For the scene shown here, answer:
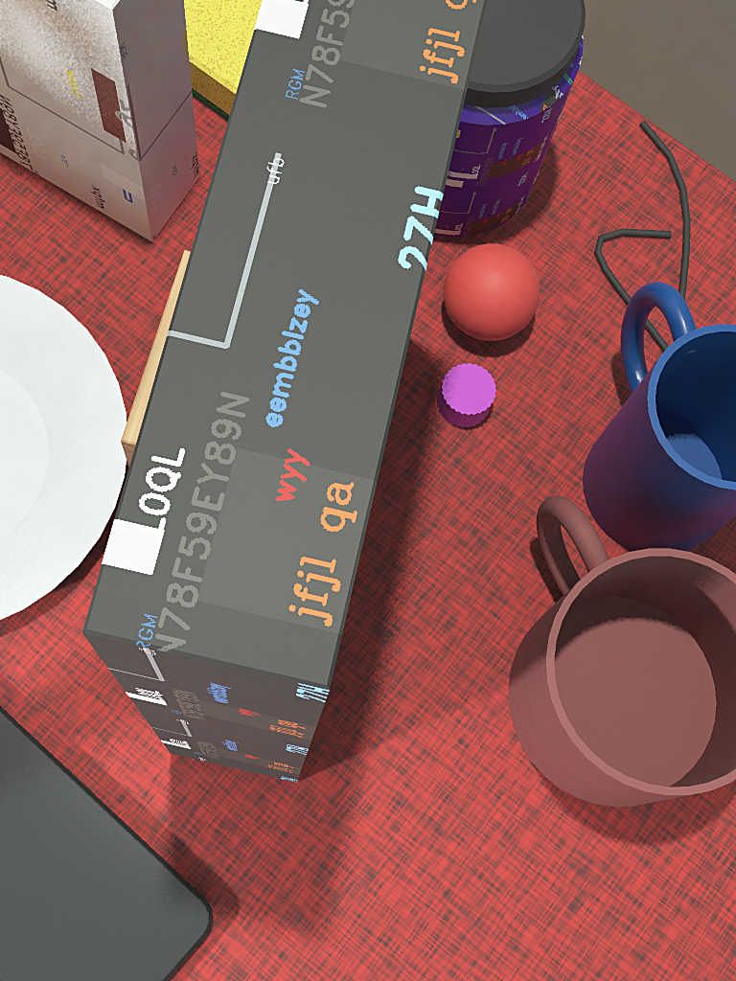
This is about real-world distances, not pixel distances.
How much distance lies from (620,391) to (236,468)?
35.7cm

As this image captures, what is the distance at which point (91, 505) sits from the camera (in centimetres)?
57.2

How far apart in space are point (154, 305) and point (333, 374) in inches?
12.92

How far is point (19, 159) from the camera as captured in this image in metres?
0.62

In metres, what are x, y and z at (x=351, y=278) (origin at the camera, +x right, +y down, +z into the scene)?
(-0.004, -0.049, 0.313)

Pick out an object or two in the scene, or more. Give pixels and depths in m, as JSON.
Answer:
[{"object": "ball", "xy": [491, 292], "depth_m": 0.586}]

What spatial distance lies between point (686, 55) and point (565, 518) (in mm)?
679

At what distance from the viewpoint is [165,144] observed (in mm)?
571

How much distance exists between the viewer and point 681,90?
1.12m

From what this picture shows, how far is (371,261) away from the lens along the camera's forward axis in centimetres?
31.4

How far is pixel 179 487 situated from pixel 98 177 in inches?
13.17

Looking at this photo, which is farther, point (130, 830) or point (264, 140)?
point (130, 830)

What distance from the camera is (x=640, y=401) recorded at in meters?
0.52

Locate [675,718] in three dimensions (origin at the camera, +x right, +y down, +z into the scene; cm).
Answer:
(13.0, 9.7, 57.9)

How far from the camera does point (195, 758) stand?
0.56 meters

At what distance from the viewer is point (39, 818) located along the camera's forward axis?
0.54 meters

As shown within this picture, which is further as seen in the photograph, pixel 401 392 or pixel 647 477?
pixel 401 392

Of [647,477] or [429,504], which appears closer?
[647,477]
